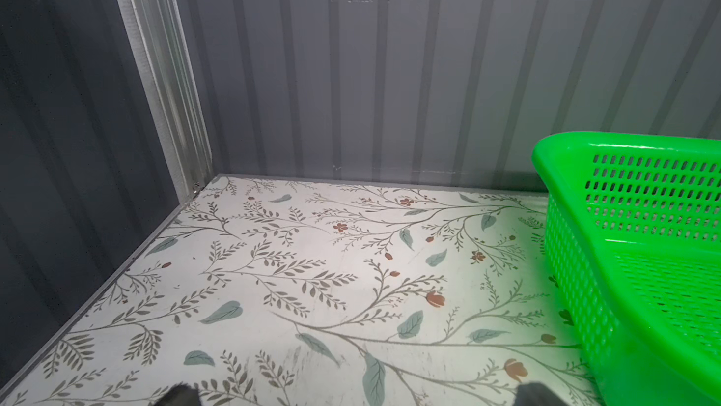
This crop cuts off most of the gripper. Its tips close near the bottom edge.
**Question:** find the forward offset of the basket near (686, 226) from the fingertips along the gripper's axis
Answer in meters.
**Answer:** approximately 0.21 meters

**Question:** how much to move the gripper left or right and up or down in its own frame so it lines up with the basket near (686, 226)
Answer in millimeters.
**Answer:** right by 313 millimeters, down by 63 millimeters

